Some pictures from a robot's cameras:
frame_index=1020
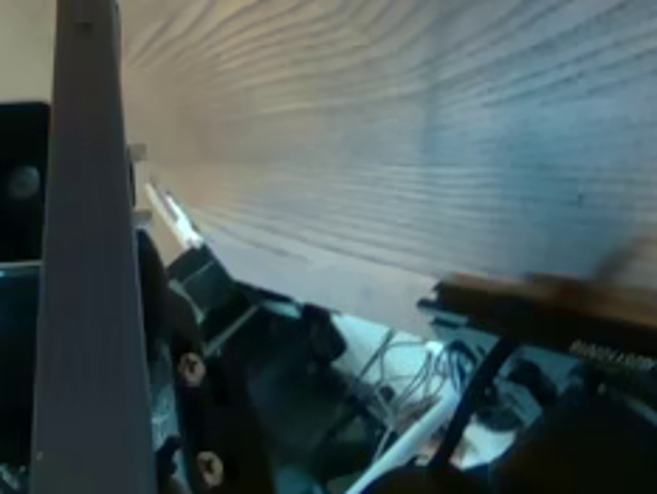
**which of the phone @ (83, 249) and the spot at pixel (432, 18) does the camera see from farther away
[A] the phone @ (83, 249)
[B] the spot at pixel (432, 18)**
B

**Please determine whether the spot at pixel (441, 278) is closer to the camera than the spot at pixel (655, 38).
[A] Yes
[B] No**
B

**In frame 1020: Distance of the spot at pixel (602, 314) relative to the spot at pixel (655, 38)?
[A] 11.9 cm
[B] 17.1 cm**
B

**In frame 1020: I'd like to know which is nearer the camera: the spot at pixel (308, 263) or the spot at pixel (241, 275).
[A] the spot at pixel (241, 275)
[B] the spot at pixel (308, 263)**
B

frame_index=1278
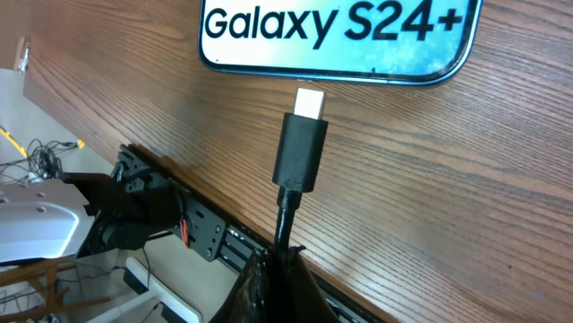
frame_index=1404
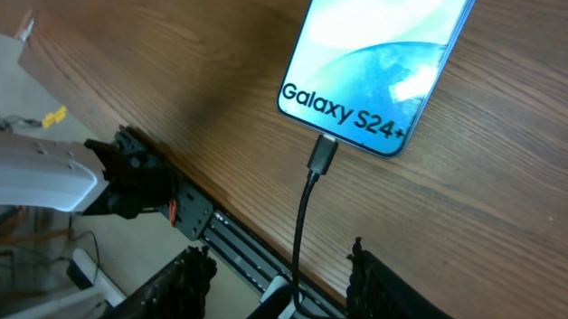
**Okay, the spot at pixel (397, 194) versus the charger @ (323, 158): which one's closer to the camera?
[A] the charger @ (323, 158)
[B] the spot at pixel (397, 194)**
A

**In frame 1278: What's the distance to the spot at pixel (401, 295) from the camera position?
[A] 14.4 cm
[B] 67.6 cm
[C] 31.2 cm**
C

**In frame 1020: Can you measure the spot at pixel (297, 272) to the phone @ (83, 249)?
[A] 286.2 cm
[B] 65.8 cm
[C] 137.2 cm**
B

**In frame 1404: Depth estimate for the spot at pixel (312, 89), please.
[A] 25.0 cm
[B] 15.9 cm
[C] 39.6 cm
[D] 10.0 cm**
B

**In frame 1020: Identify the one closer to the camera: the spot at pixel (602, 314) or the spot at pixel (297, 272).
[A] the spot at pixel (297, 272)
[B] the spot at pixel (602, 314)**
B

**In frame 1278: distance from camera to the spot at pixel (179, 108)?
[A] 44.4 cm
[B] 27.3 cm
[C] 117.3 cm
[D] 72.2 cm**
A

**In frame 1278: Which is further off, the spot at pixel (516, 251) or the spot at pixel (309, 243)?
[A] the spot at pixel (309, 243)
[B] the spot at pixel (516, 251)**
A

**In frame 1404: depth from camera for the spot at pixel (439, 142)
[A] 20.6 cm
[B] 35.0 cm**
B

